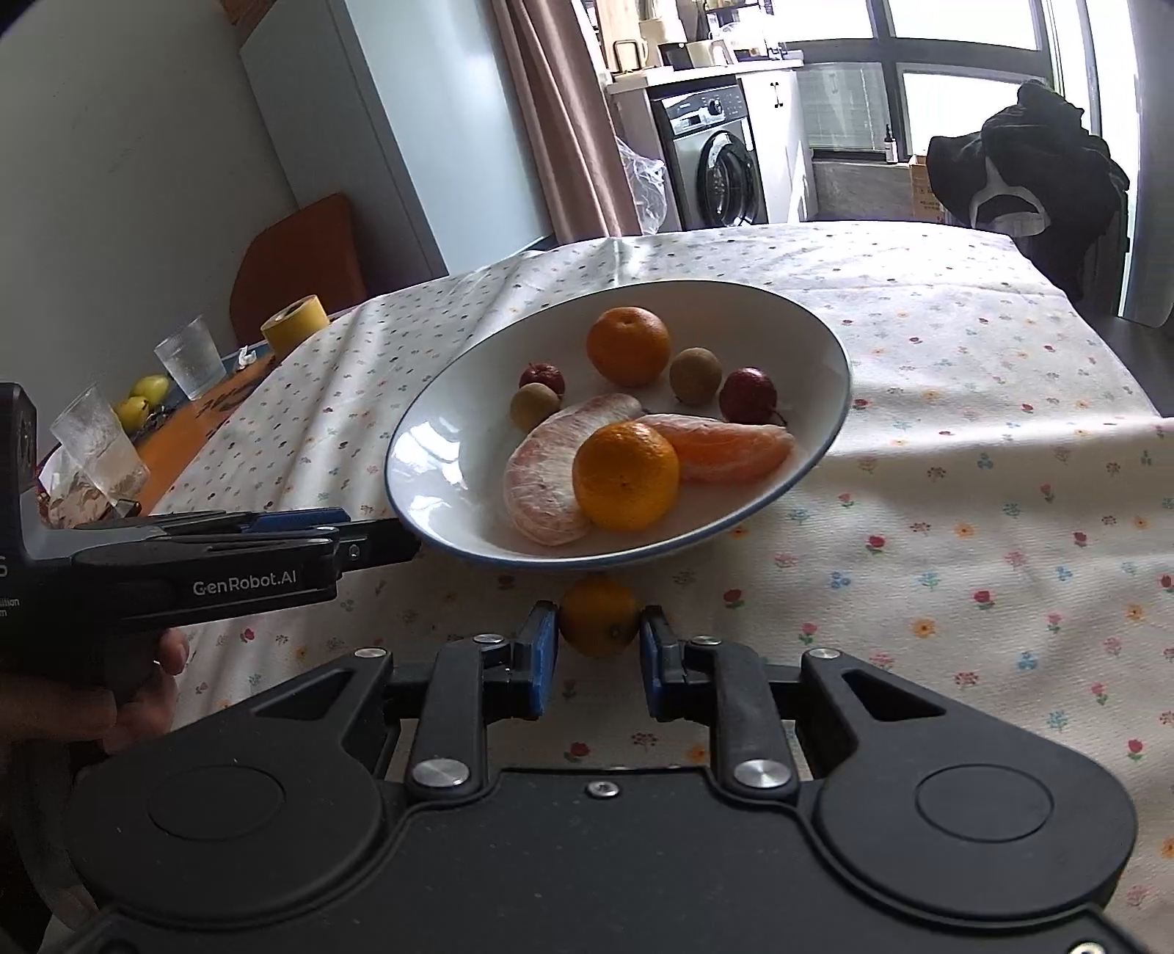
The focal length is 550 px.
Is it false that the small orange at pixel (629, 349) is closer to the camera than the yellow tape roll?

no

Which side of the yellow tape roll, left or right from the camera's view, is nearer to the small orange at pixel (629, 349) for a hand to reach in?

right

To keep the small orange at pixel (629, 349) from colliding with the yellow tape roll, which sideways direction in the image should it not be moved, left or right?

left

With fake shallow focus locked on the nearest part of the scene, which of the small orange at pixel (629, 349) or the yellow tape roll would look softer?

the yellow tape roll

